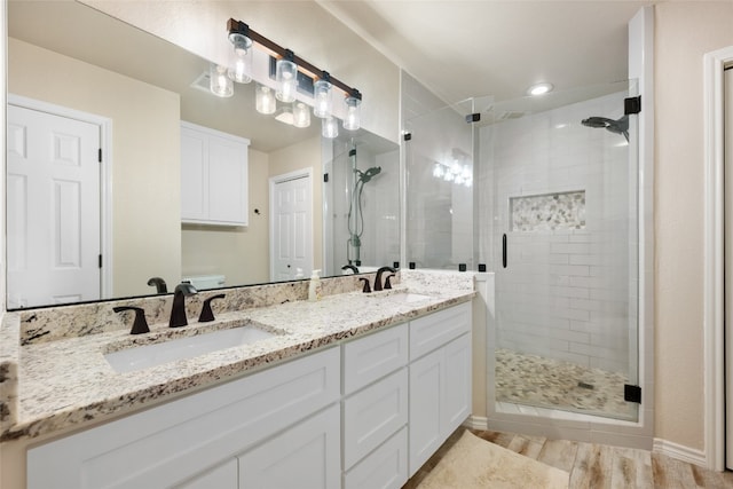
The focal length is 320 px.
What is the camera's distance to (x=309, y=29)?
1.79 m

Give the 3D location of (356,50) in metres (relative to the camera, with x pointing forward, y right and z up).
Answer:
(2.09, -0.06, 1.27)

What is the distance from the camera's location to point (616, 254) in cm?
227

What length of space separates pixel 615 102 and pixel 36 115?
9.44ft

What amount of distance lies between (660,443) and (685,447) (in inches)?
4.0

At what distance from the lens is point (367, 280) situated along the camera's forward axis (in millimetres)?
2031

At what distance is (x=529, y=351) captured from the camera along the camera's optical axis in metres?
2.86

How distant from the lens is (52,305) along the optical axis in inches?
38.9

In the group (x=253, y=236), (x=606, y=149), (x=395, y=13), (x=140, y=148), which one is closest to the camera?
(x=140, y=148)

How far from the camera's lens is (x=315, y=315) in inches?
52.9

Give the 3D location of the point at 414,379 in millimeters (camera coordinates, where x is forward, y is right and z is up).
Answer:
(1442, 214, -609)

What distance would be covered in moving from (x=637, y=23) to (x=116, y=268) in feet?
9.53

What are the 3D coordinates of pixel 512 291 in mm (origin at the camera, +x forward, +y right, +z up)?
(2908, 1326, -426)

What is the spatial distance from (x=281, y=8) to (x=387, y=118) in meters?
0.96

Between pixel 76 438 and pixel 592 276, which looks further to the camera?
pixel 592 276

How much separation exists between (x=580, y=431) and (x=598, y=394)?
1.33 ft

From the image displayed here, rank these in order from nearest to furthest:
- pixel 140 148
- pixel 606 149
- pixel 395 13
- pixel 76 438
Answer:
pixel 76 438 < pixel 140 148 < pixel 395 13 < pixel 606 149

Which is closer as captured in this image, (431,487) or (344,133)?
(431,487)

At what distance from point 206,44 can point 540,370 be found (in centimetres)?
307

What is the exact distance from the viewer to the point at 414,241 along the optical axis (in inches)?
95.5

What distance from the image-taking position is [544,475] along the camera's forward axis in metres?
1.59

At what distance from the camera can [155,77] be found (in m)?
1.20
